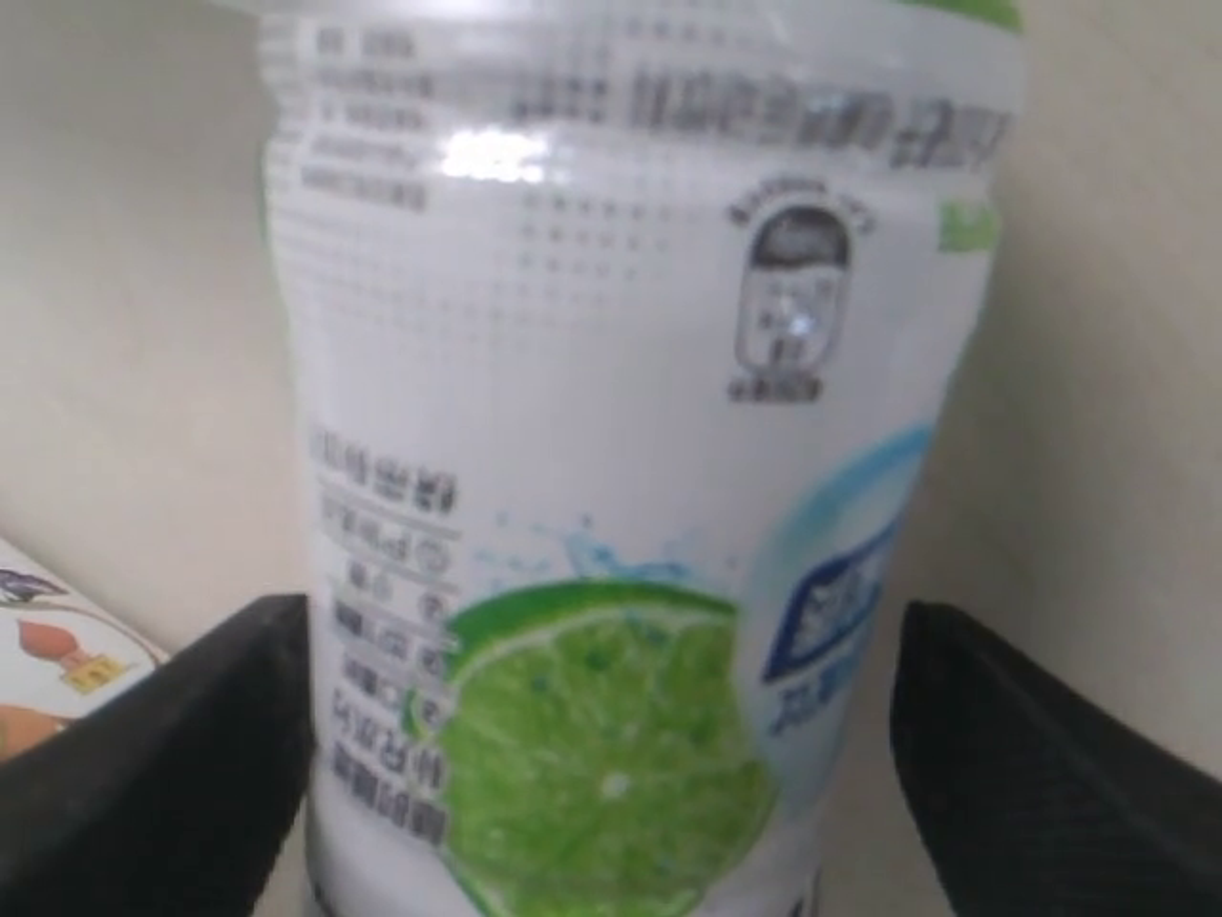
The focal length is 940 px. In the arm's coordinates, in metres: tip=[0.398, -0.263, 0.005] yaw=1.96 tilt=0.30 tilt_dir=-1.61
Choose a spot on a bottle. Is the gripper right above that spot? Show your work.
Bottle: pixel (631, 480)
Where the gripper would land: (620, 665)
Gap right in the picture ≈ 0.011 m
Gap up in the picture ≈ 0.039 m
Picture right, in the arm's axes = (cos(yaw), sin(yaw)) = (cos(1.96), sin(1.96)) = (-0.379, 0.925)
Picture up, in the arm's axes = (-sin(yaw), cos(yaw)) = (-0.925, -0.379)
Move = gap right × picture right + gap up × picture up = 0.011 × (-0.379, 0.925) + 0.039 × (-0.925, -0.379) = (-0.040, -0.005) m
Goal = tip + move = (0.398, -0.263) + (-0.040, -0.005) = (0.358, -0.268) m
Distance to move = √((-0.040)² + (-0.005)²) = 0.040 m
Lined up (within 0.02 m)? 0.040 ≥ 0.02, so no
